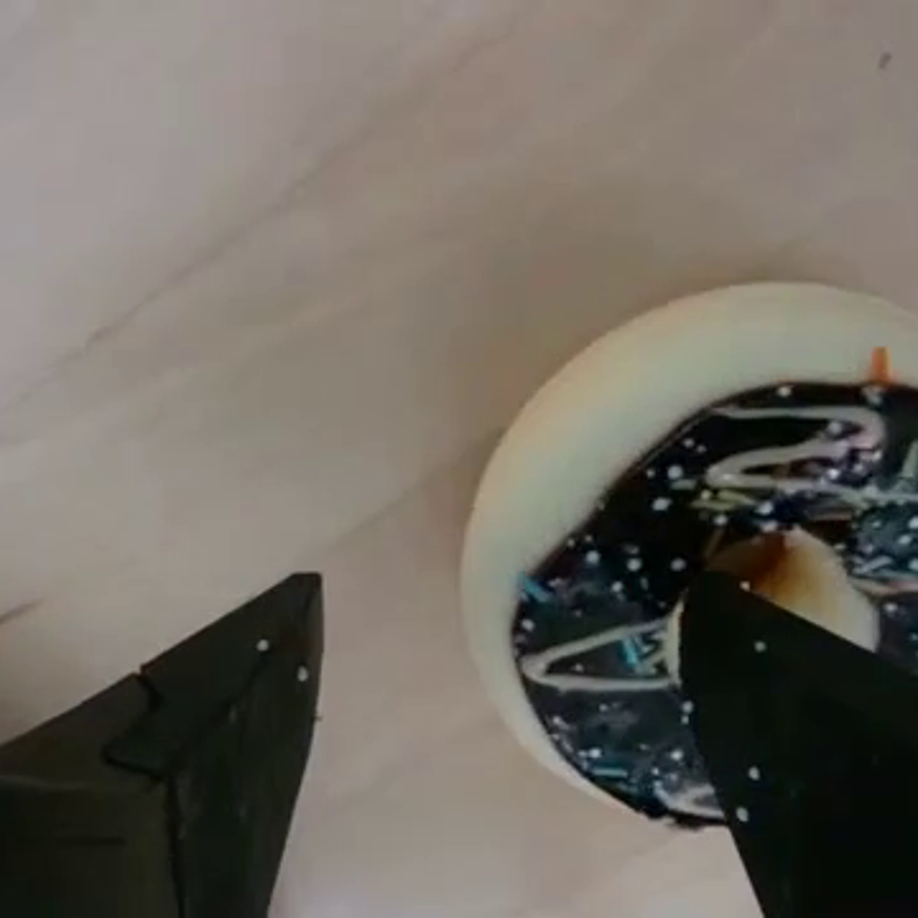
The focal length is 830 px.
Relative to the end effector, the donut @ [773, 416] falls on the right.
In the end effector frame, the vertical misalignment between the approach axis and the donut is 0.027m up.
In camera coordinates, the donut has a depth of 0.100m.
